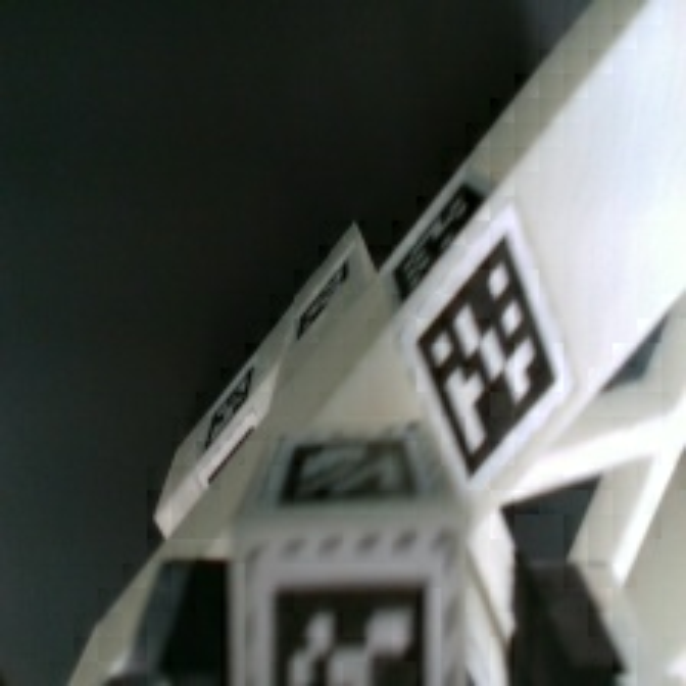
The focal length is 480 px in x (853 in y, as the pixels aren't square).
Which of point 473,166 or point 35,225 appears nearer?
point 473,166

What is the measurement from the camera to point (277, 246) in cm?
18.8

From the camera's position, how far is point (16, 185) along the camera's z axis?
0.605 ft

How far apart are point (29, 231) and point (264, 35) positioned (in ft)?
0.332

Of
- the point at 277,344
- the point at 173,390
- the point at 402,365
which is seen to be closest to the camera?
the point at 402,365

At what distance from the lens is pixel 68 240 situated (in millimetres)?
188

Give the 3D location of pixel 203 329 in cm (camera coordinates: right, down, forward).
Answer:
(-5.8, -0.2, 19.3)

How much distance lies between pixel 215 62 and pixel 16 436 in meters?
0.121

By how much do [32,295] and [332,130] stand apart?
0.405 ft

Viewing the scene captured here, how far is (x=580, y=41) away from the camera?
10.0cm

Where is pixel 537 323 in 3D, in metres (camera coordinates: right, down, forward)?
(0.036, -0.002, 0.091)

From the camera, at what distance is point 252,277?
0.624 ft

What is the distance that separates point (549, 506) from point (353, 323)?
5.27 inches

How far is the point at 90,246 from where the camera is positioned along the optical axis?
0.617ft

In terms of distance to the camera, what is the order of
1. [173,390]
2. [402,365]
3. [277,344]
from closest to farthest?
[402,365] < [277,344] < [173,390]

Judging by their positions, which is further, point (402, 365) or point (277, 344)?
point (277, 344)

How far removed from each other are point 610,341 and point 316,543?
0.210 ft

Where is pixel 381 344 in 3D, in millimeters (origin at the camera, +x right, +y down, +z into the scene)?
(6, 1, 93)

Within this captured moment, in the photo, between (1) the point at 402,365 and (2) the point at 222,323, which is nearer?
(1) the point at 402,365

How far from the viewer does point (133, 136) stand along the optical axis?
0.596 feet

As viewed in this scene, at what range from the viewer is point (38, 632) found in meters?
0.214

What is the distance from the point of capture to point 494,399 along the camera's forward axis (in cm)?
9.4

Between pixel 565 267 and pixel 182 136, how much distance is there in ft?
0.465
